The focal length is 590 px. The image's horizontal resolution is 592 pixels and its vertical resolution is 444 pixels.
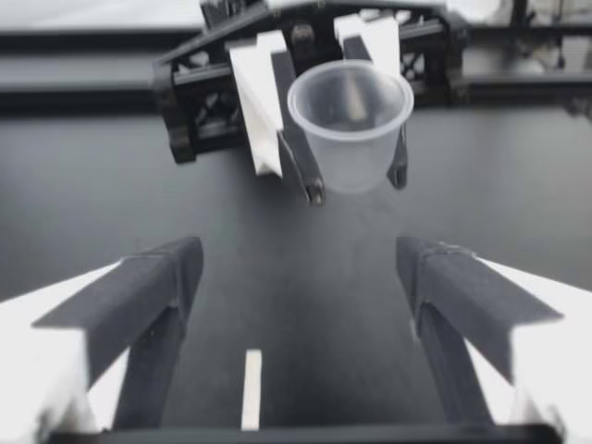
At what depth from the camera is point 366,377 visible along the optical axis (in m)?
0.33

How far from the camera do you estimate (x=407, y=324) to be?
0.35 meters

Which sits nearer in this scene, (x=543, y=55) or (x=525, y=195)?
(x=525, y=195)

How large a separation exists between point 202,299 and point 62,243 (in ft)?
0.39

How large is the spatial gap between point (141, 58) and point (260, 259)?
0.35 metres

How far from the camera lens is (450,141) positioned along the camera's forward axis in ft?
1.67

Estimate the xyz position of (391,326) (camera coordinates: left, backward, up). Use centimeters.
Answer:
(-4.6, -35.2, -6.5)

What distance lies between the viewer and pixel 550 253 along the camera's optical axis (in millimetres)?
398

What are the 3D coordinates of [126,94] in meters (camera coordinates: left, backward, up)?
(0.174, -0.546, 0.115)

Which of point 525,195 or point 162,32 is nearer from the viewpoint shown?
point 525,195

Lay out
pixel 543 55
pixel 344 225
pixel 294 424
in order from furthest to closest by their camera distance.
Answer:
pixel 543 55, pixel 344 225, pixel 294 424

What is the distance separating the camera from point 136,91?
54.5 cm

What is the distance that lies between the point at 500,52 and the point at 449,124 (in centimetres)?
17.5

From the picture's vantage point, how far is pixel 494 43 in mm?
670

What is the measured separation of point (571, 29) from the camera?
26.51 inches

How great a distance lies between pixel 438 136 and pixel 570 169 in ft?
0.36

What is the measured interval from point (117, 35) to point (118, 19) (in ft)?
0.30

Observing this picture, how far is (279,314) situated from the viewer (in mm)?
363

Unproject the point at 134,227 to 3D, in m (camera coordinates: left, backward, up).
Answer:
(0.130, -0.427, -0.006)

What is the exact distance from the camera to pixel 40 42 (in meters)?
0.66

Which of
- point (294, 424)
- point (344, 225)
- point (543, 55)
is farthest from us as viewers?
point (543, 55)

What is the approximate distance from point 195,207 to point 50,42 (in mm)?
355
